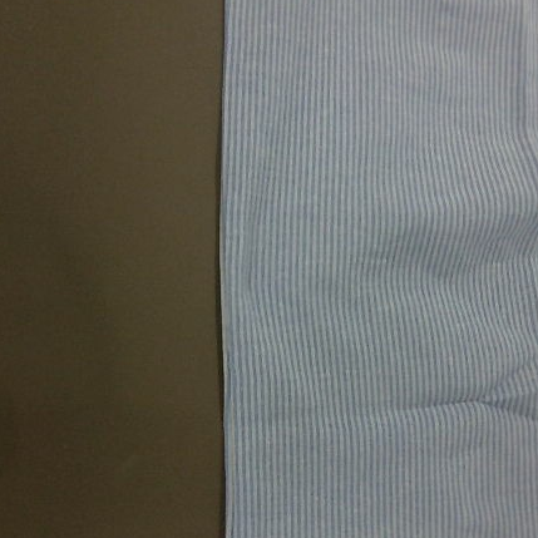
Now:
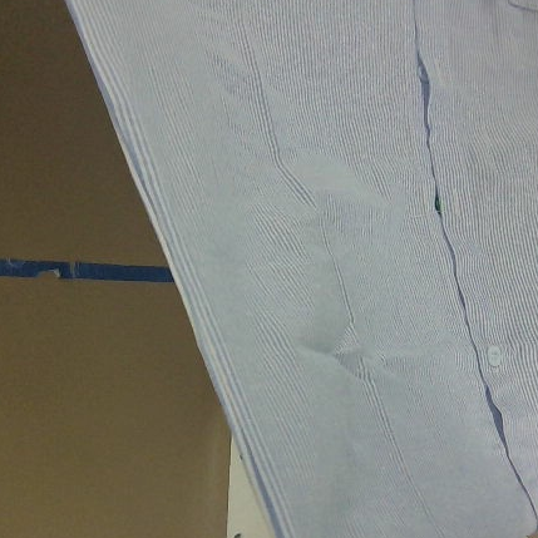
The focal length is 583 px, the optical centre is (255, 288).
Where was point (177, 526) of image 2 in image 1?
out of view
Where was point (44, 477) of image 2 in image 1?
out of view
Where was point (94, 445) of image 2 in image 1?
out of view
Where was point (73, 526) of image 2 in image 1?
out of view
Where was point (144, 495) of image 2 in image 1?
out of view
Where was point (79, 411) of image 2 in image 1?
out of view
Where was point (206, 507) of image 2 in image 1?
out of view
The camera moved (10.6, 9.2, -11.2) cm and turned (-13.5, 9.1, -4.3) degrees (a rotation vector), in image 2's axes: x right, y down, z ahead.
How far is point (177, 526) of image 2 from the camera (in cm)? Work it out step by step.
Match in image 1: out of view, so can't triangulate
Depth: about 38.1 cm
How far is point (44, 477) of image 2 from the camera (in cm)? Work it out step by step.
Match in image 1: out of view, so can't triangulate
Depth: about 35.1 cm
